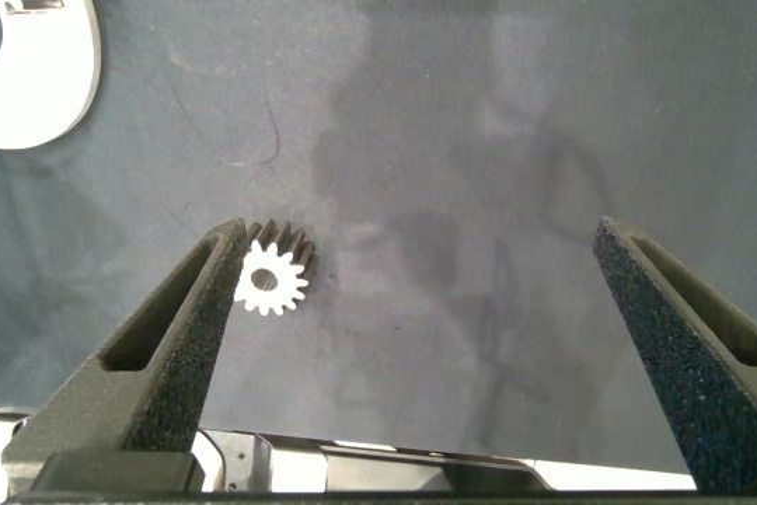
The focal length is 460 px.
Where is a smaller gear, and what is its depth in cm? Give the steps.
Pixel: (281, 258)
Edge pixels: (268, 311), (286, 223)
Apparent span = √((286 - 268)² + (311 - 223)²) = 90 px
Real span ≈ 5.3 cm
Distance from the camera = focal length · real span / apparent span = 460 · 5.3 / 90 = 27.1 cm
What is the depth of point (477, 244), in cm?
27.2
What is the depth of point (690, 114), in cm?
22.9
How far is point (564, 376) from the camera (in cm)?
31.7
